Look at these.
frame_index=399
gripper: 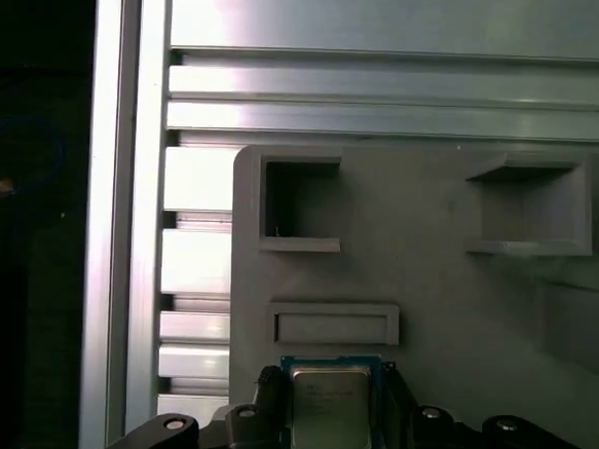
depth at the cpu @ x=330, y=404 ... 5.7 in
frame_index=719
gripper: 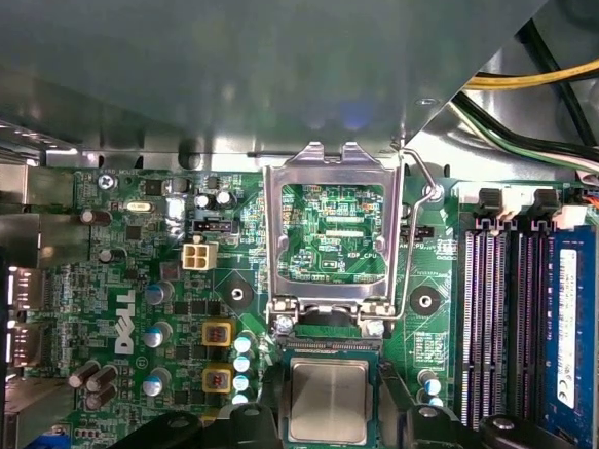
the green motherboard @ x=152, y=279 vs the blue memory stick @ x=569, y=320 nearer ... The blue memory stick
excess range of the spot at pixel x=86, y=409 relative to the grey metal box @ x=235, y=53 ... 3.6 in
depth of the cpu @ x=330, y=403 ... 6.1 in
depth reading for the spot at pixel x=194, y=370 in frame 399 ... 7.7 in
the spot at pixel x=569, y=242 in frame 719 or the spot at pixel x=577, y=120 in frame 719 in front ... The spot at pixel x=569, y=242 in frame 719
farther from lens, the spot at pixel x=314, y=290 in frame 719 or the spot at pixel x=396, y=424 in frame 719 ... The spot at pixel x=314, y=290 in frame 719
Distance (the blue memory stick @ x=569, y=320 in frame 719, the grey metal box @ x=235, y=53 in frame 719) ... 5.4 in
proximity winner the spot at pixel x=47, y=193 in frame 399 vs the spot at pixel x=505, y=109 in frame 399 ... The spot at pixel x=505, y=109 in frame 399
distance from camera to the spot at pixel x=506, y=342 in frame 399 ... 7.3 in
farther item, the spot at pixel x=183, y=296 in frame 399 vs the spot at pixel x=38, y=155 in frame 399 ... The spot at pixel x=38, y=155 in frame 399
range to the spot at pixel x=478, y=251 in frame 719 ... 6.1 in
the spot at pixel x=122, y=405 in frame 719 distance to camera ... 6.6 in
